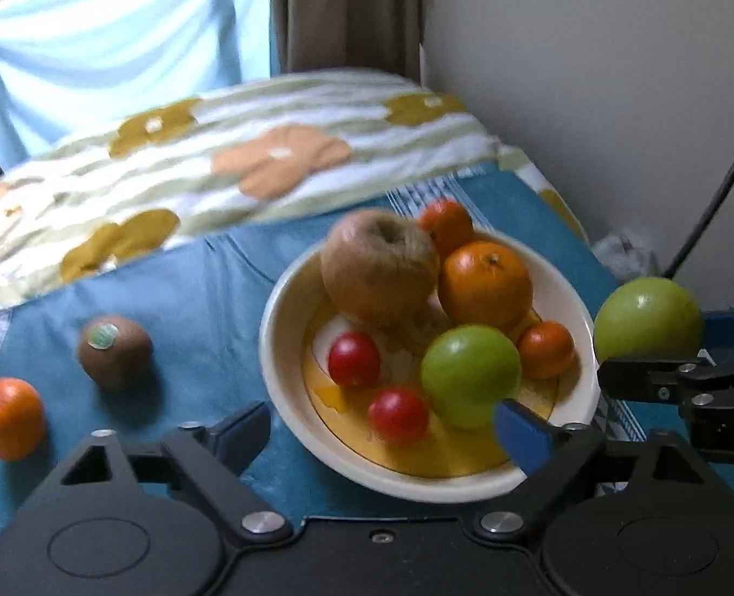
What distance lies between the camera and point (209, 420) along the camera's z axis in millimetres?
222

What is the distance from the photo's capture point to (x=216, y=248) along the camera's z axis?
32.5 centimetres

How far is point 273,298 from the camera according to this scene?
0.24 metres

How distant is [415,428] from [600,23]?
89.1 centimetres

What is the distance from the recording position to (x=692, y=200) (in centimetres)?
56.4

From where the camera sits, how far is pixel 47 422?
0.696 ft

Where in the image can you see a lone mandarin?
(11, 418)

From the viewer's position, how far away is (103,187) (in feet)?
2.54

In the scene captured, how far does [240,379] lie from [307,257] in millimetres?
90

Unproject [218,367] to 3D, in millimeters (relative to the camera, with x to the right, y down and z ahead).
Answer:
(-97, 45, 248)

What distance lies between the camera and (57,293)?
0.970ft

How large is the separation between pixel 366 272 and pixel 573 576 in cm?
18.7

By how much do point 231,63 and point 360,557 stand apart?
1.62 m

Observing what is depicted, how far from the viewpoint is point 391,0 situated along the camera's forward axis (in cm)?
114.0

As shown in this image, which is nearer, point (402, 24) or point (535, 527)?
point (535, 527)

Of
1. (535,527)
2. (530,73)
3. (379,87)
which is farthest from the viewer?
(379,87)

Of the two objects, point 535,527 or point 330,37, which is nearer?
point 535,527

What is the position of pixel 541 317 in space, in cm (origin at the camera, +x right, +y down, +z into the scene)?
(12.1, 1.3, 26.3)

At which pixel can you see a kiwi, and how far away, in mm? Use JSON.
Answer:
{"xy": [115, 350], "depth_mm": 217}
